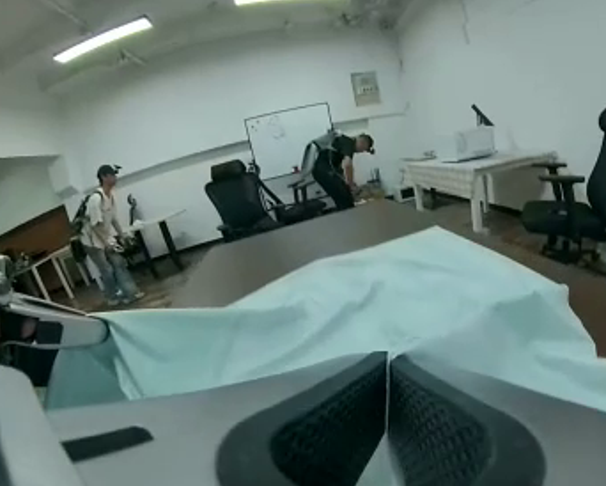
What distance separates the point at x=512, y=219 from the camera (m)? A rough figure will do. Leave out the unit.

2.14

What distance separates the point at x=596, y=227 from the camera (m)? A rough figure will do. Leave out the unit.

0.87

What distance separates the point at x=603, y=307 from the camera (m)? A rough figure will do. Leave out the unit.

0.21

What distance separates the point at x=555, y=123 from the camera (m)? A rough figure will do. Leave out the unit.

1.40

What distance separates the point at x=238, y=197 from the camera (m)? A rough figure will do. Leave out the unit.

2.61

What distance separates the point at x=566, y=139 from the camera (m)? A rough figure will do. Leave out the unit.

1.34

